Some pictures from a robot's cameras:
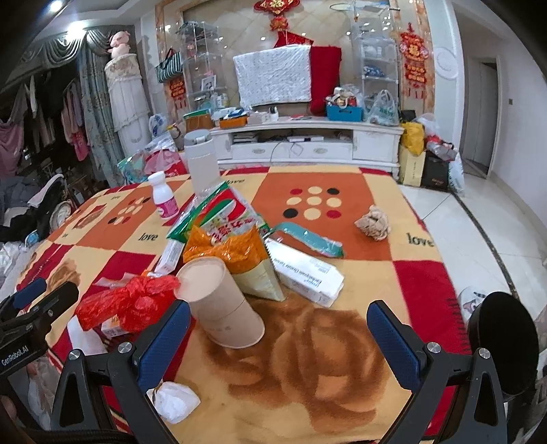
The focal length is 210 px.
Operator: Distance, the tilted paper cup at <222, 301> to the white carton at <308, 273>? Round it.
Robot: ~12 cm.
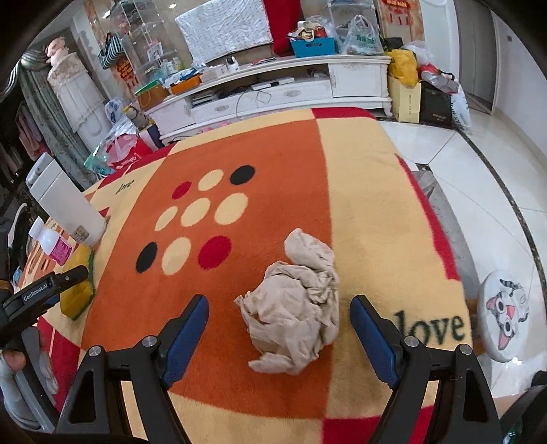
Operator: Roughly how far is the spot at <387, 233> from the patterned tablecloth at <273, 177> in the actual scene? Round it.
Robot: ~12 cm.
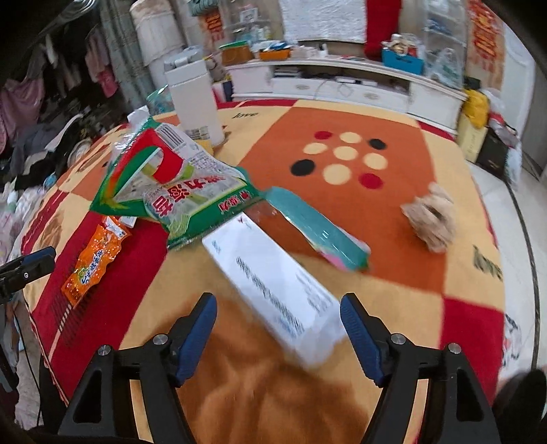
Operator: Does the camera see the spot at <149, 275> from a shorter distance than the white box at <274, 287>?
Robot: No.
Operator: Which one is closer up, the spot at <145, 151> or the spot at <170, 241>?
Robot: The spot at <145, 151>.
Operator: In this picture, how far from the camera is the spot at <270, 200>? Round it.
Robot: ~16 cm.
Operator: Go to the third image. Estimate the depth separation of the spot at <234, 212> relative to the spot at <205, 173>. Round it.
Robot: ~5 cm.
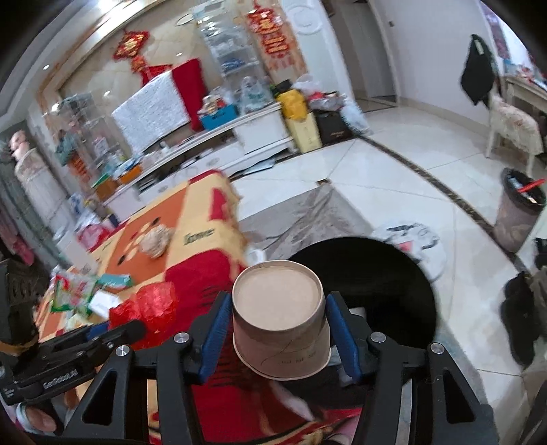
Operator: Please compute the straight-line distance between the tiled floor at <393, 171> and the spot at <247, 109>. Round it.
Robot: ~120 cm.
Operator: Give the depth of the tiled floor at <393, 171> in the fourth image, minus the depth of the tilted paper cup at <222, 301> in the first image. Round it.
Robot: 95 cm.
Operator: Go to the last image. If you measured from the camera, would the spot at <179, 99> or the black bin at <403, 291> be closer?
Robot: The black bin at <403, 291>.
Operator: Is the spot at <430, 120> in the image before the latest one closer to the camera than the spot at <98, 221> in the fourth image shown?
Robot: Yes.
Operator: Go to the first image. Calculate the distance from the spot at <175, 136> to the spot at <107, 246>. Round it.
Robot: ~196 cm.
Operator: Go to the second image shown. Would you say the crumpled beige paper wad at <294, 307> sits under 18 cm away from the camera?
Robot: Yes.
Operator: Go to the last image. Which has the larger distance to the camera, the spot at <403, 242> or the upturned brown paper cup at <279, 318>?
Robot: The spot at <403, 242>.
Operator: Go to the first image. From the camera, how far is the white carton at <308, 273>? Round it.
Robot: ~25 cm.
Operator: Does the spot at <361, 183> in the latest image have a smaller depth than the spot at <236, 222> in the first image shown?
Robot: No.
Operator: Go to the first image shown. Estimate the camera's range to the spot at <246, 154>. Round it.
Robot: ~180 cm.
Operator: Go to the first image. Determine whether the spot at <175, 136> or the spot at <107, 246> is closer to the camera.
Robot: The spot at <107, 246>.
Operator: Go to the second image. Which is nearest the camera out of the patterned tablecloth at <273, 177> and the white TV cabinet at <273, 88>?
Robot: The patterned tablecloth.
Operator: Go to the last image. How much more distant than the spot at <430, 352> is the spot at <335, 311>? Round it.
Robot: ~4 cm.
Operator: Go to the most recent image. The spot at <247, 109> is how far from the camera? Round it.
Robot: ~145 cm.
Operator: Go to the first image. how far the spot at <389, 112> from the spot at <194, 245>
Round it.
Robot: ~175 cm.
